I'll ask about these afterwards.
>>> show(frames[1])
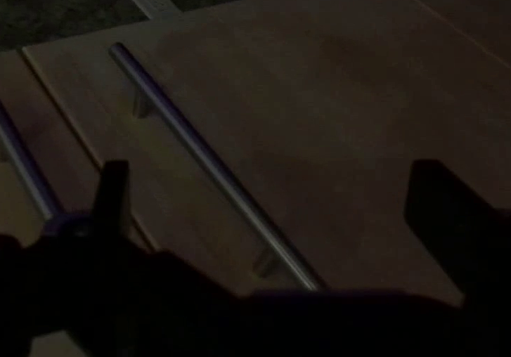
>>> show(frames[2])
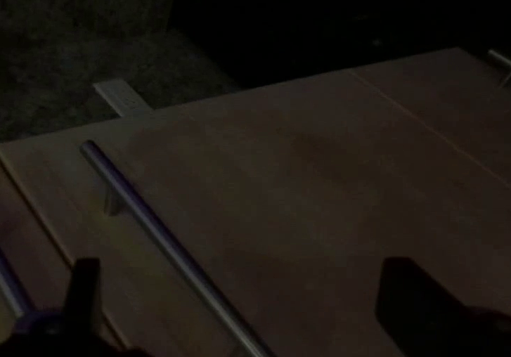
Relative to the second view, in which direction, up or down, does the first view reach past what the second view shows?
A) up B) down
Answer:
B)
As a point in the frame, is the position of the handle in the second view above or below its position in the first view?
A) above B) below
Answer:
B)
